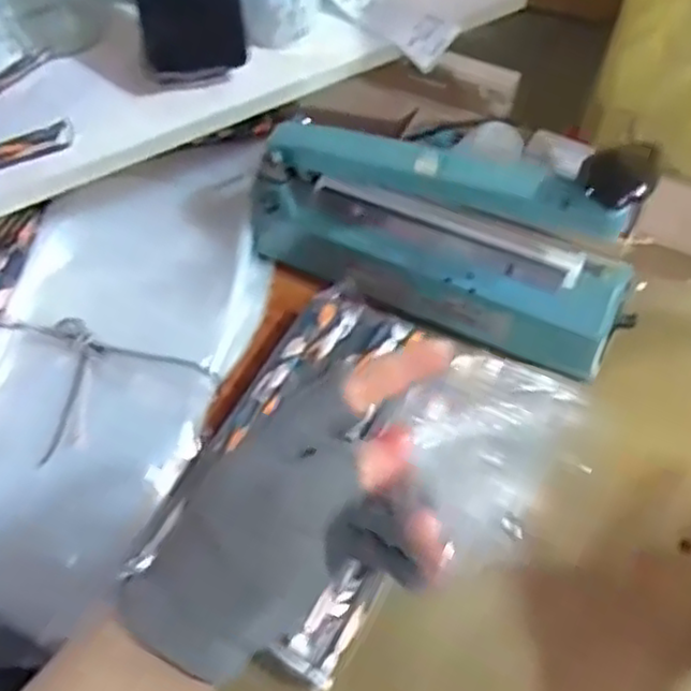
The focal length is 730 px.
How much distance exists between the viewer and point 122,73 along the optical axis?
1.954 feet

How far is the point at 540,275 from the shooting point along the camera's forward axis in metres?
0.53

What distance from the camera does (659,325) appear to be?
1.886 feet

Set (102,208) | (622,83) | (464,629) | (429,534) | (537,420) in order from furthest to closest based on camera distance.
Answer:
(102,208) → (622,83) → (464,629) → (537,420) → (429,534)

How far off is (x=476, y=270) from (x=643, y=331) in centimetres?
14.8

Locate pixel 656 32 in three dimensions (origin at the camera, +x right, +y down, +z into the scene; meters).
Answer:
(0.216, -0.218, 0.504)

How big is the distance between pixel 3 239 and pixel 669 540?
57.5 cm

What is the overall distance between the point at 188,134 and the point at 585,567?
436 millimetres

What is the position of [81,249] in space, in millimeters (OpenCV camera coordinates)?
(-226, -82, 624)

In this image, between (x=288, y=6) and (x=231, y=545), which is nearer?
(x=231, y=545)

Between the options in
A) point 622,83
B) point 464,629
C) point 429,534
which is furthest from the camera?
point 622,83

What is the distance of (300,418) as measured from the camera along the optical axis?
0.29 metres

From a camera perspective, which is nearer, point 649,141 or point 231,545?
point 231,545

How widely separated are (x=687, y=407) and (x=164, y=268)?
0.45 m

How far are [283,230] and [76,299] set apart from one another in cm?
18.6

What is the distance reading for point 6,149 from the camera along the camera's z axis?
0.53 metres

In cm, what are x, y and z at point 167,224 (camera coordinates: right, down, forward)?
(-15.8, -10.8, 64.8)

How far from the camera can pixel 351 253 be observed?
60.1 centimetres

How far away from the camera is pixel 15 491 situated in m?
0.53

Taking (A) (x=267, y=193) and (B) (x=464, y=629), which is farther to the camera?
(A) (x=267, y=193)

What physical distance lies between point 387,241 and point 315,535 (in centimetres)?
33.3

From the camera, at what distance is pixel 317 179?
57.0cm

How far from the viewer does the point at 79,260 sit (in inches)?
24.56
